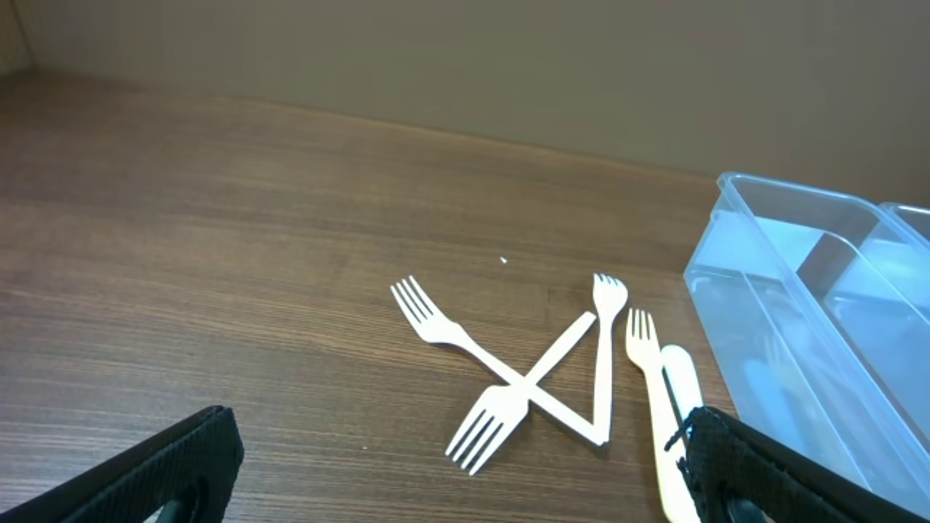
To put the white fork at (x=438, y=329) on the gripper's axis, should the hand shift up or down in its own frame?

Down.

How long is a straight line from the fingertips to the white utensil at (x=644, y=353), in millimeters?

Approx. 277 millimeters.

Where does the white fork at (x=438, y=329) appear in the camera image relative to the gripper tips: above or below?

Above.

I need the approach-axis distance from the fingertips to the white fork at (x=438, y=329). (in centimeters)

Approx. 20.3 centimeters.

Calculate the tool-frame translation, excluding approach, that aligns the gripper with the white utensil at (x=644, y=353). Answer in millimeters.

129 millimeters to the right, then 136 millimeters down.

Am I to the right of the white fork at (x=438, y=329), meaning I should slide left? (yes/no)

Yes.

